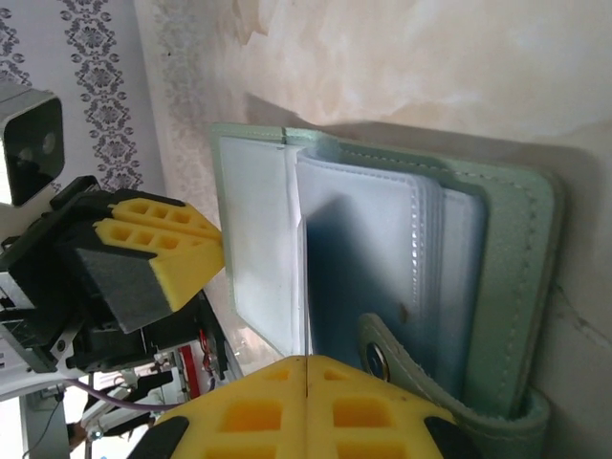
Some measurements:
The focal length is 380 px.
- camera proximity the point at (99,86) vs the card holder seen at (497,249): card holder seen at (497,249)
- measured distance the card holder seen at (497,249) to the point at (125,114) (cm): 70.8
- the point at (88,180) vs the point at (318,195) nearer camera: point at (318,195)
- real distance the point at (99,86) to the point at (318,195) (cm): 65.6
